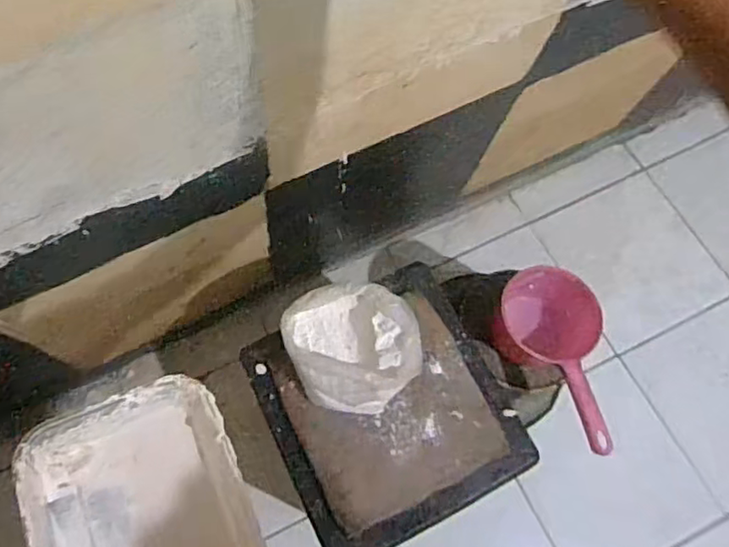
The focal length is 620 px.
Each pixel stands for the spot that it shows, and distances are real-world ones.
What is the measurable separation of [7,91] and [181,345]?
842mm

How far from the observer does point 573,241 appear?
4.593ft

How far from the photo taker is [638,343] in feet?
4.445

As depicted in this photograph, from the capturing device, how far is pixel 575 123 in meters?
1.352

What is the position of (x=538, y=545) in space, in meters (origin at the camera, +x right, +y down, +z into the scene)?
(0.286, 0.454, 1.212)

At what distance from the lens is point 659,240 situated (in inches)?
53.24

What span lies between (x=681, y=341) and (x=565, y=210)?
0.324 m

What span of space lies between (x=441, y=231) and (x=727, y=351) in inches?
22.09

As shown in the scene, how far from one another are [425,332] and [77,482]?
21.39 inches

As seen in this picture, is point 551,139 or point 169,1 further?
point 551,139

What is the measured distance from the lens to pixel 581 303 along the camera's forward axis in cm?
95.2

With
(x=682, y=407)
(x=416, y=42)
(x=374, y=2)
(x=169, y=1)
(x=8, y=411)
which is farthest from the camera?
(x=682, y=407)

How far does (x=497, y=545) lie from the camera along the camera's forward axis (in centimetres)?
120.7

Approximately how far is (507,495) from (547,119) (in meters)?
0.745

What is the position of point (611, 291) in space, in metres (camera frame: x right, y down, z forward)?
(0.498, 0.023, 1.382)

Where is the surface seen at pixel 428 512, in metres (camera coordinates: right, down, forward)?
(0.071, 0.289, 0.851)

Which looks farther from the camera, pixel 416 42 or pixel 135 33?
pixel 416 42

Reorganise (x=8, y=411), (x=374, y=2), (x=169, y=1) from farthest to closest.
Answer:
(x=8, y=411) → (x=374, y=2) → (x=169, y=1)

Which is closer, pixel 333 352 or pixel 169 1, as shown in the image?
pixel 169 1

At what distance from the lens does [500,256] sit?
1.346m

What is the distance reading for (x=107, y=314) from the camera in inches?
34.84

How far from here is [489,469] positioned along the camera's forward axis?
86.6 centimetres

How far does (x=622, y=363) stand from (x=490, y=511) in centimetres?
38.5
